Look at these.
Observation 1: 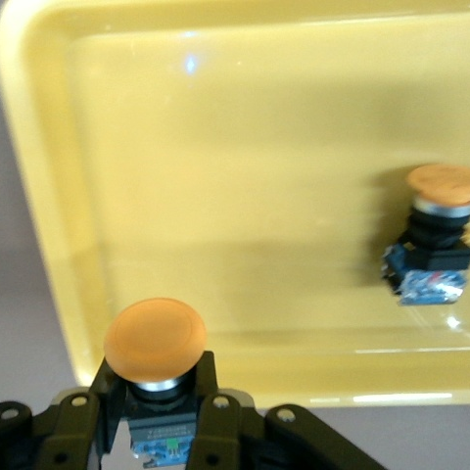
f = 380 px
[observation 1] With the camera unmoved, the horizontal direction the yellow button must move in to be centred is left.
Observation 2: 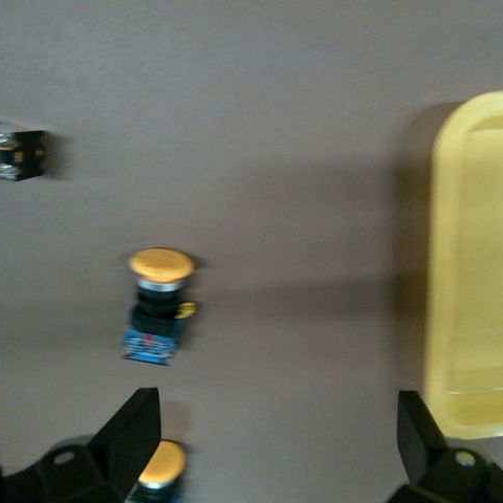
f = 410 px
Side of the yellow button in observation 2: left.
